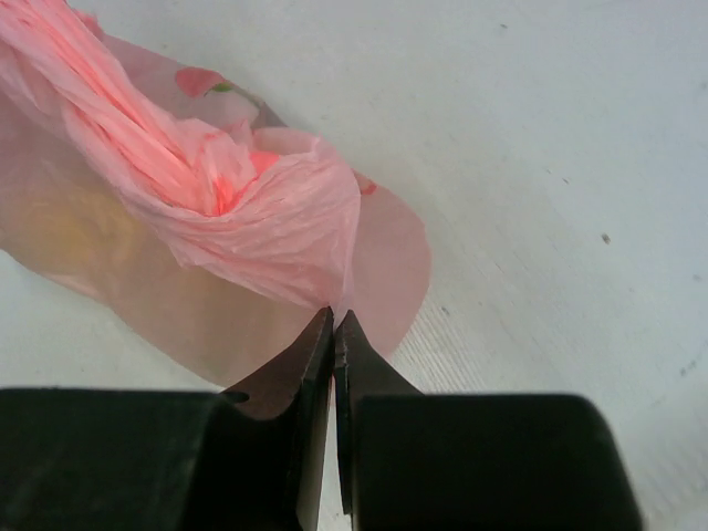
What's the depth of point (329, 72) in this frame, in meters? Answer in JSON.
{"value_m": 0.387}

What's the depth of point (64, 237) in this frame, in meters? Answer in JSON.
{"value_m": 0.344}

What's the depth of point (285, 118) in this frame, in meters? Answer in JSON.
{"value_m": 0.381}

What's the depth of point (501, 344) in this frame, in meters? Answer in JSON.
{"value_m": 0.332}

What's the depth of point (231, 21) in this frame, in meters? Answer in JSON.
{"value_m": 0.404}

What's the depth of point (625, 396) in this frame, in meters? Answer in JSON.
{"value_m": 0.319}

